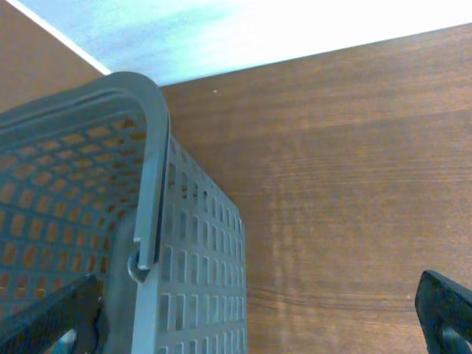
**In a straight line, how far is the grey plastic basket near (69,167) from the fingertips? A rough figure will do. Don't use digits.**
Thirty-nine centimetres

